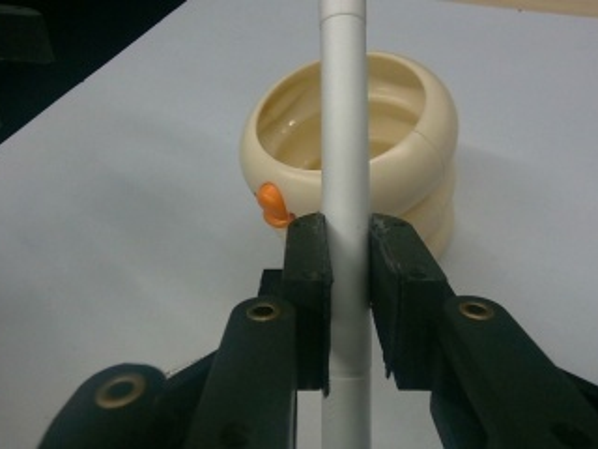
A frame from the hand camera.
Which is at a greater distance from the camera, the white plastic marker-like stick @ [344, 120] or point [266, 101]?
Point [266, 101]
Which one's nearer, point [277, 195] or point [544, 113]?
Point [277, 195]
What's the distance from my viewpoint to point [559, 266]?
0.207 metres
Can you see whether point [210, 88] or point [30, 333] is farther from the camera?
Point [210, 88]
